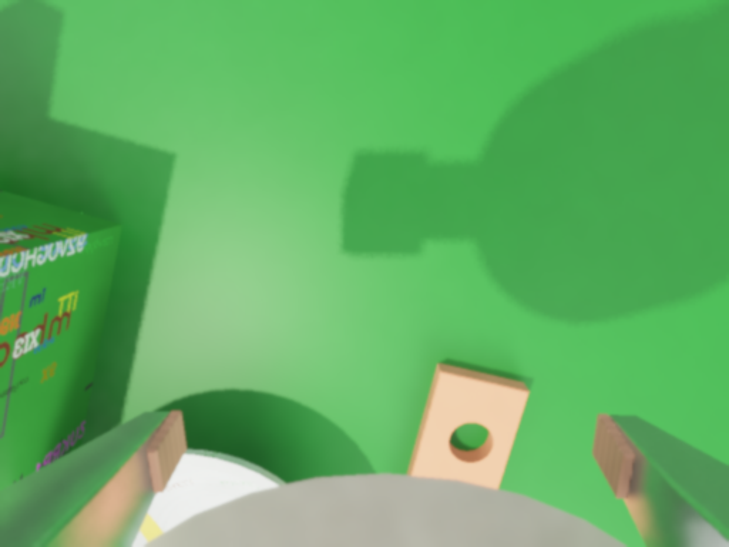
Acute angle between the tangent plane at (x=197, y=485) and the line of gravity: 58 degrees
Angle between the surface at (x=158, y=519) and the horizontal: 30 degrees
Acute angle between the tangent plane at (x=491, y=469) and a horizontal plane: 0 degrees
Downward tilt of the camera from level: 78 degrees
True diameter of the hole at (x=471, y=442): 2 centimetres
